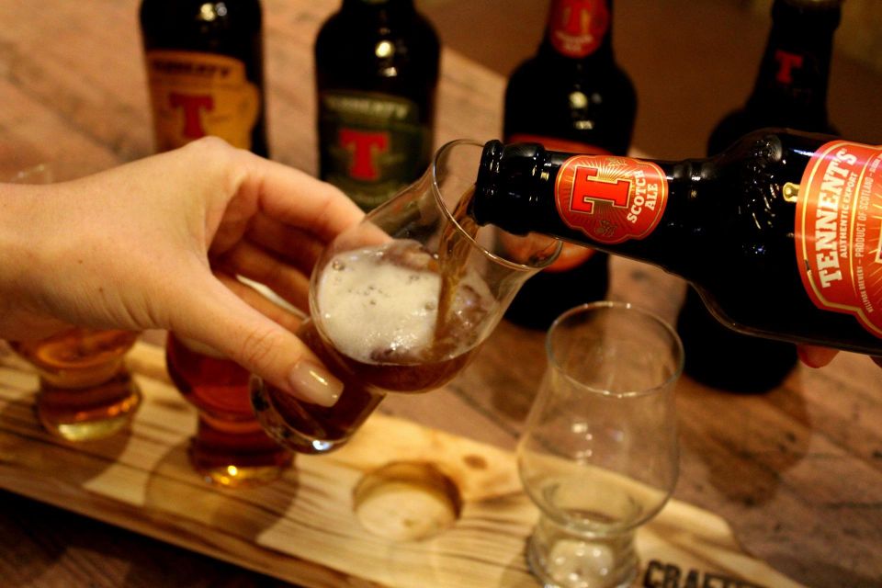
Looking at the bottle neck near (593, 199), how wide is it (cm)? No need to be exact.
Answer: 3
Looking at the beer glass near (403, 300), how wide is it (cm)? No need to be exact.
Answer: 6
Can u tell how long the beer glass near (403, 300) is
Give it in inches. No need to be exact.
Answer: 4
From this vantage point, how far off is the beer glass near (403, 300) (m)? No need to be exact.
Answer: 0.48
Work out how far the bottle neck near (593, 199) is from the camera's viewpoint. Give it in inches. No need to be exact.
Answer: 18
